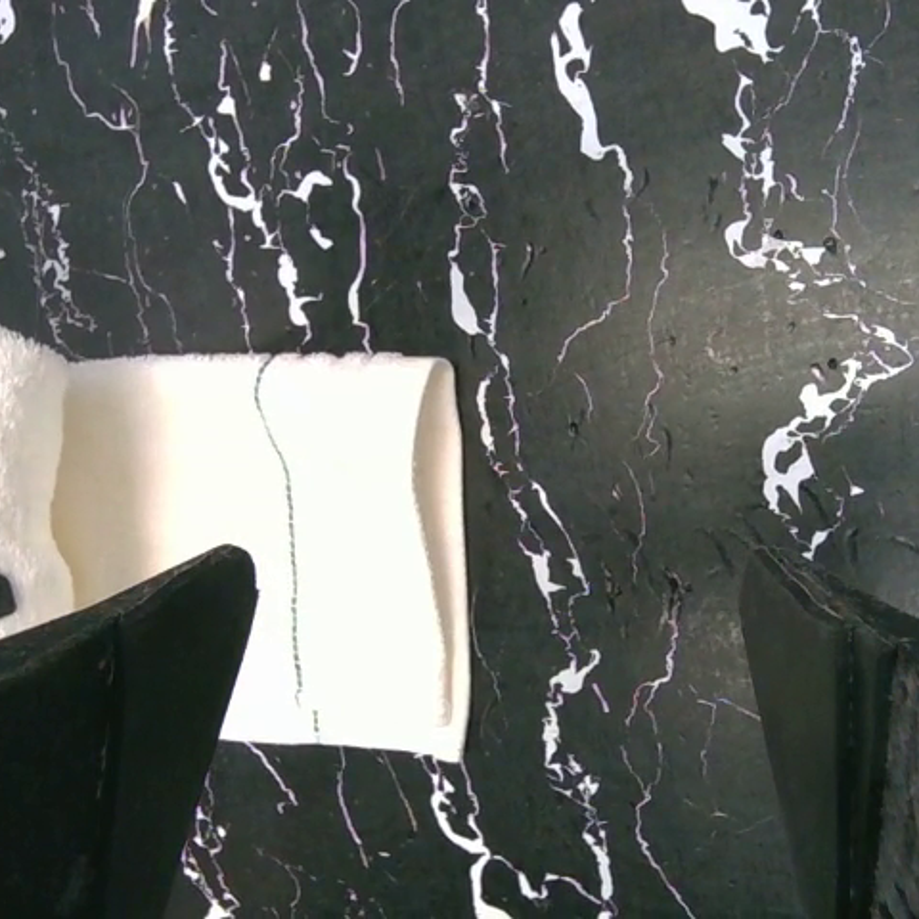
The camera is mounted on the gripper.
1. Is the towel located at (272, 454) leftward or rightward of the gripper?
The towel located at (272, 454)? left.
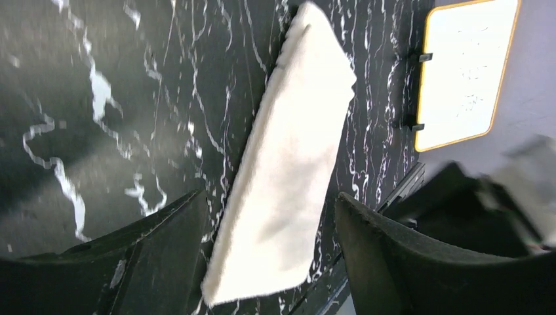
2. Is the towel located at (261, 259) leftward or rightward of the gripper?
The towel located at (261, 259)? left.
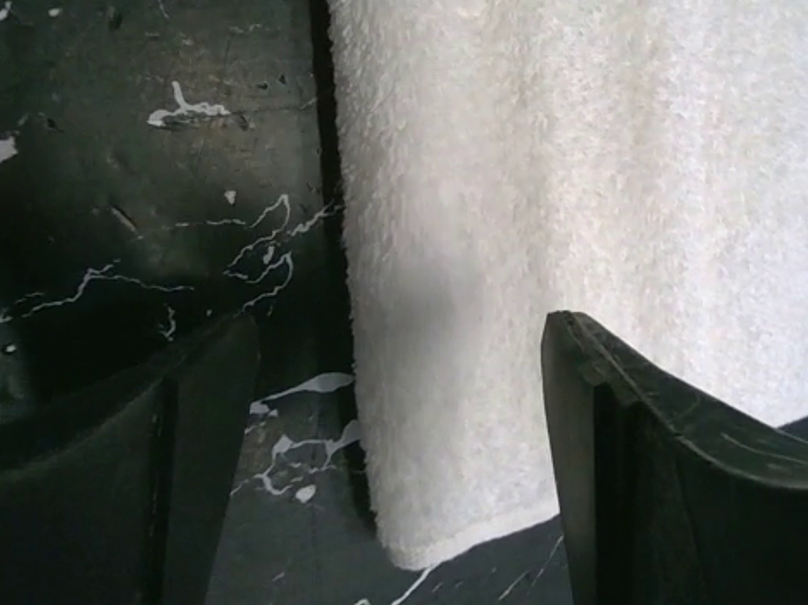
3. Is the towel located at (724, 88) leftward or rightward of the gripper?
The towel located at (724, 88)? right.
